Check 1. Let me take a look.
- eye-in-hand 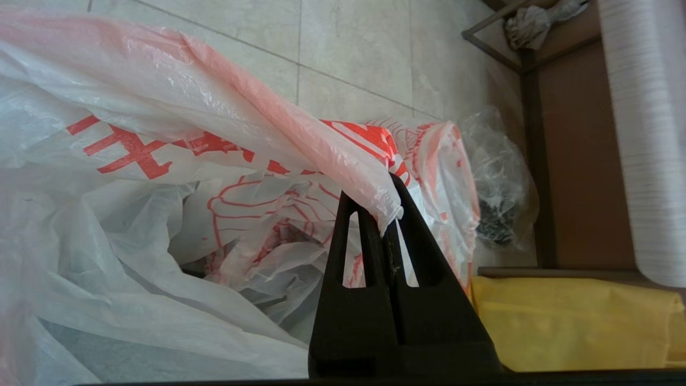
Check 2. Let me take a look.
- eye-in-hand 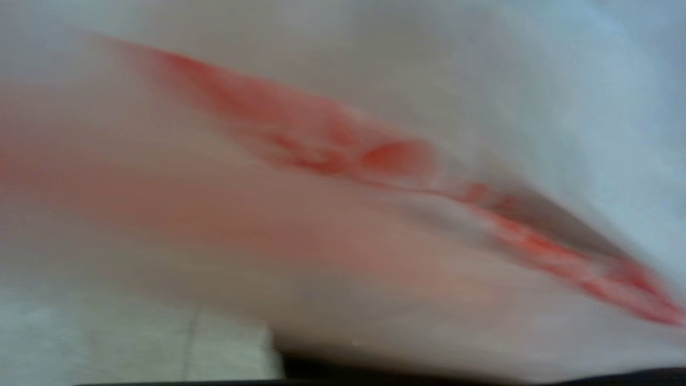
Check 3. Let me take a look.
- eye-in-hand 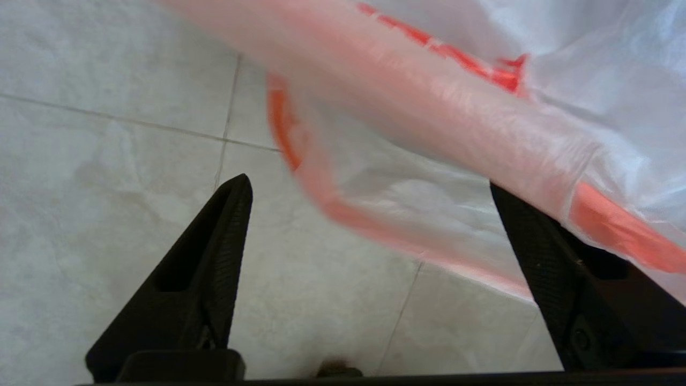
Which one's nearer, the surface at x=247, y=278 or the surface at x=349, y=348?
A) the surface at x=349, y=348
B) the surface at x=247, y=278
B
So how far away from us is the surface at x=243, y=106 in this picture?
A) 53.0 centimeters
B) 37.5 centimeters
B
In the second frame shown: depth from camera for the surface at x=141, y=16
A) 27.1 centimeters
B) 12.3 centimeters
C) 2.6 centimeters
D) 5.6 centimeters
A
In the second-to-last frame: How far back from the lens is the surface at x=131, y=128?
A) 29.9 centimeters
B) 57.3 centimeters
A
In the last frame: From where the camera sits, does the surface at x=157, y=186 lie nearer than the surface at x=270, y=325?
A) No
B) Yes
B
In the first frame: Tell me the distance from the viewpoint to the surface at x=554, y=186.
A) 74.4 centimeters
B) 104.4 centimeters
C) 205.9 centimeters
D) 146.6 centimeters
B
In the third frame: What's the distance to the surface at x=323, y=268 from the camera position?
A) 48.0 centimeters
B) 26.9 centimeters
A
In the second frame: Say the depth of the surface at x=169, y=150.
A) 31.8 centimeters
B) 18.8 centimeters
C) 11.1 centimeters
A
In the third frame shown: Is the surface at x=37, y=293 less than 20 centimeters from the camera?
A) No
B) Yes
A
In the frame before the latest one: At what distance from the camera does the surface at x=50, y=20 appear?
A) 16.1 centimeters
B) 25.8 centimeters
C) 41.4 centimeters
B
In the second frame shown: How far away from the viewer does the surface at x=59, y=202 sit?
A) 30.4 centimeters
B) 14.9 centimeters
A
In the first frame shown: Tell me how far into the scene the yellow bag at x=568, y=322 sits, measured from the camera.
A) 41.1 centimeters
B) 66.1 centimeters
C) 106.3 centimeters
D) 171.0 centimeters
B
